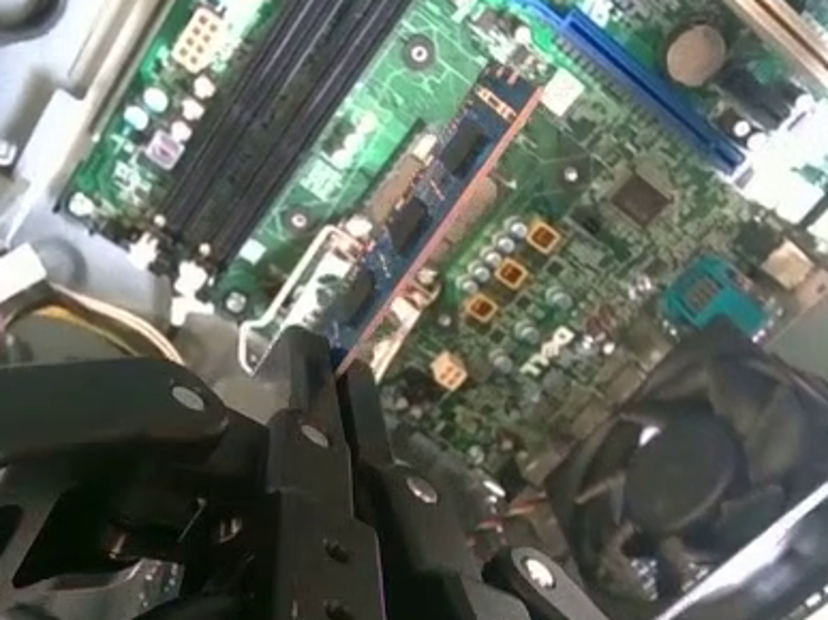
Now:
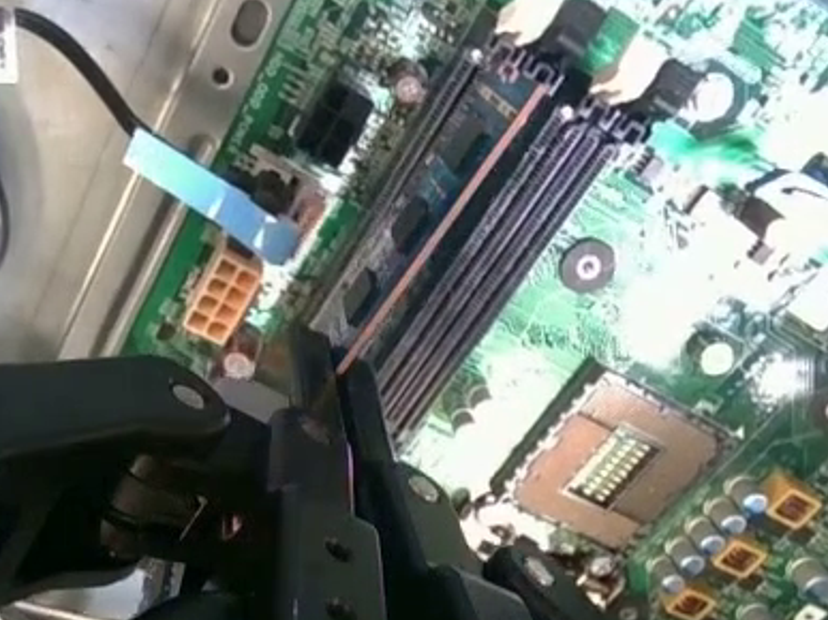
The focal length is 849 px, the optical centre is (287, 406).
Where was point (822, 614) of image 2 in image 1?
[570, 335]
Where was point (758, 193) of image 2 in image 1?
[519, 15]
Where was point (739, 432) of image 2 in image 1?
[512, 184]
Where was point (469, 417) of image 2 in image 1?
[344, 153]
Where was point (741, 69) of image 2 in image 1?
out of view
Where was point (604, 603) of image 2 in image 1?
[425, 302]
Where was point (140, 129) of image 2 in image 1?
out of view
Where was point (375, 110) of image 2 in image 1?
out of view
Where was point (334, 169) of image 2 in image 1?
out of view
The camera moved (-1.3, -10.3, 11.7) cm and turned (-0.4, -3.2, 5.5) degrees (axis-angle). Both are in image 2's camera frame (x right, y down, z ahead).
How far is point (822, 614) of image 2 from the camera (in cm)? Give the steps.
In image 1: (570, 335)
Lens distortion: small
With the camera's turn undone = (570, 335) rotated by (0.4, 3.2, -5.5) degrees = (615, 298)
Shift in y = 298 - 614 = -316 px
Pixels from centre = 298 - 406 = -108 px
Depth = (focal length × move down - pixels from centre × move ahead) / shift = (849 × (-10.3) - (-108) × 11.7) / (-316) = (-8744.7 - (-1263.6)) / (-316) = -7481.1 / (-316) = 23.7 cm
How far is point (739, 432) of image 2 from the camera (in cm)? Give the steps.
In image 1: (512, 184)
Lens distortion: small
With the camera's turn undone = (512, 184) rotated by (0.4, 3.2, -5.5) degrees = (541, 151)
Shift in y = 151 - 432 = -281 px
Pixels from centre = 151 - 406 = -255 px
Depth = (focal length × move down - pixels from centre × move ahead) / shift = (849 × (-10.3) - (-255) × 11.7) / (-281) = (-8744.7 - (-2983.5)) / (-281) = -5761.2 / (-281) = 20.5 cm
